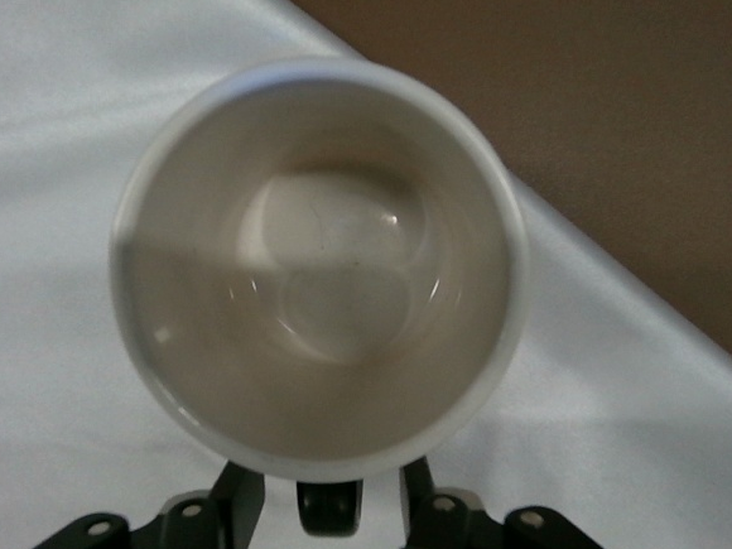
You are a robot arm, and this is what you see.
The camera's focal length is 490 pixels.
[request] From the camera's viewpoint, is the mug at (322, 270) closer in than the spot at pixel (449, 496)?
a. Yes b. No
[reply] b
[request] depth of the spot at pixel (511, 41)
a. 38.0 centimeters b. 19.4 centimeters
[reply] b
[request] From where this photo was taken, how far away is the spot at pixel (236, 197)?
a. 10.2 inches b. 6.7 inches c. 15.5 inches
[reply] b
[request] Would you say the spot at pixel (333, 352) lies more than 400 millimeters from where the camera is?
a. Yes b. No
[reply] b
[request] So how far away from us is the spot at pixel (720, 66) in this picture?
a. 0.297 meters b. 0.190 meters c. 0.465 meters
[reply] b
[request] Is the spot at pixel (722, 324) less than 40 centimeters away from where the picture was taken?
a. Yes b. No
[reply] a
